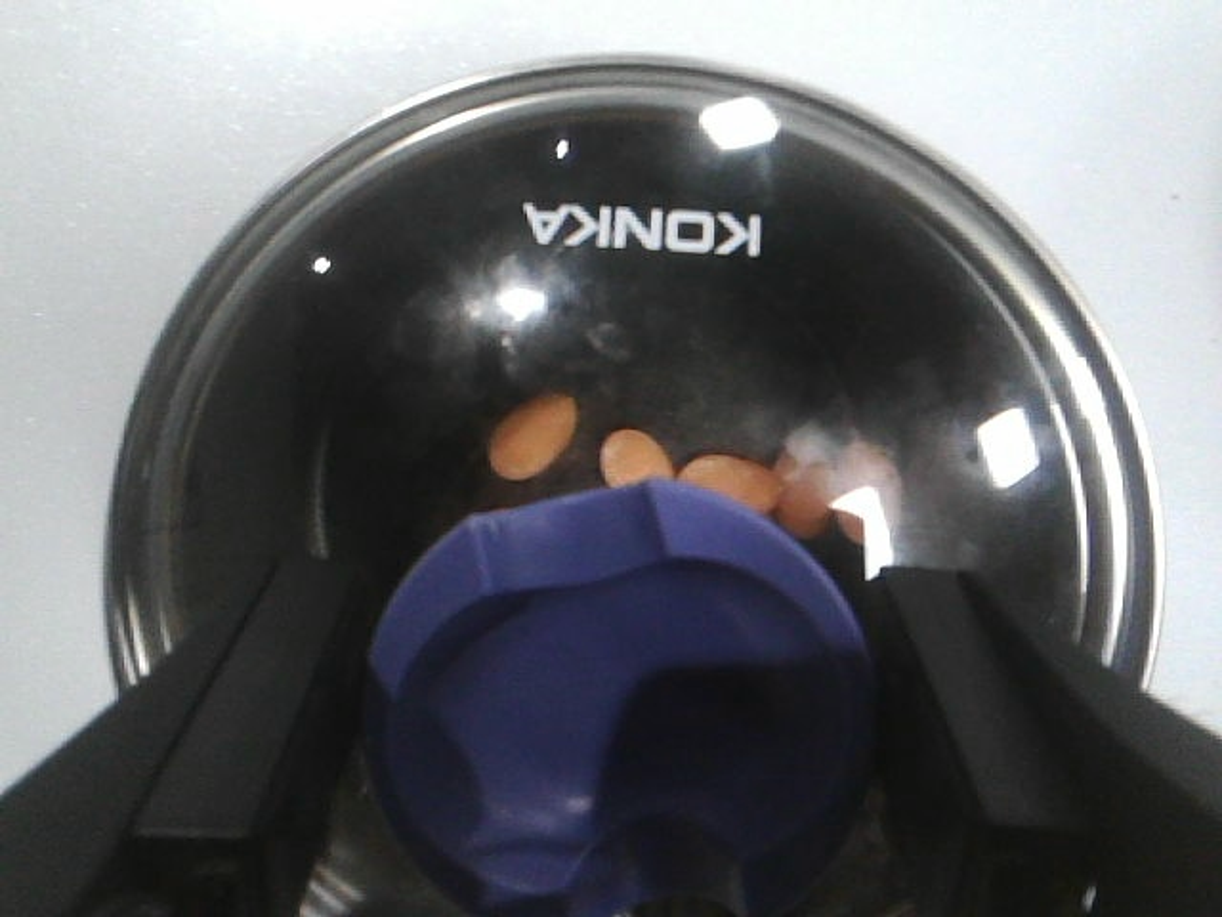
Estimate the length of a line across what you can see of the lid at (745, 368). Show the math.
Real span: about 16.2 cm
Endpoints: (148, 372), (1112, 367)
Apparent span = sqrt((1112 - 148)^2 + (372 - 367)^2) = 964 px
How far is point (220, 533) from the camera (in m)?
0.17
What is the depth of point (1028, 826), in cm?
7.1
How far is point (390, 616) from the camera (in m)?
0.09
